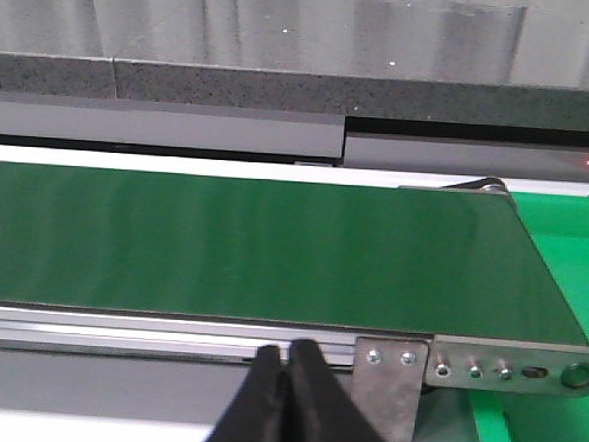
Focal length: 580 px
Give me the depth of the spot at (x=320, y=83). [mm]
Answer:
537 mm
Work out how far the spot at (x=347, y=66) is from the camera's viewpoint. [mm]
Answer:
557 mm
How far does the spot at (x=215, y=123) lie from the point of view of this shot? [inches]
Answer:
22.6 in
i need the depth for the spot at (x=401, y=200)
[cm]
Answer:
38.2 cm
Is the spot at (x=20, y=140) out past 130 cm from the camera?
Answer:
no
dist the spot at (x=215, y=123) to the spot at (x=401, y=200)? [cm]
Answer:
25.7 cm
